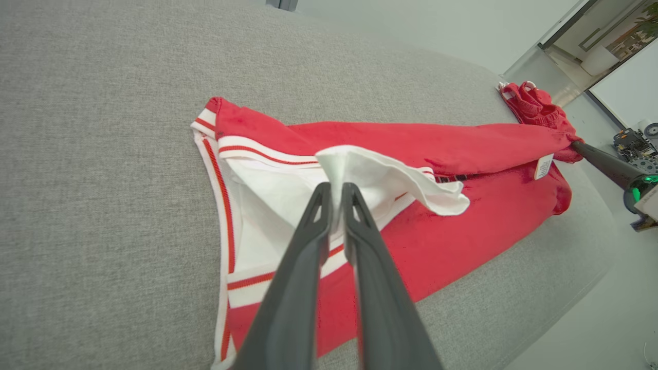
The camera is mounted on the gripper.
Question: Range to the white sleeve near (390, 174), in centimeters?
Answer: Depth: 12.6 cm.

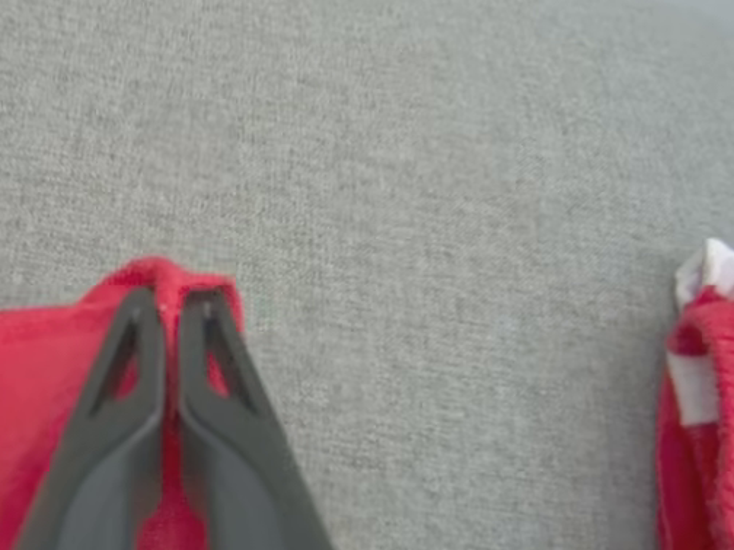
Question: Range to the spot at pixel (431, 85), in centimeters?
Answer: Depth: 21.5 cm.

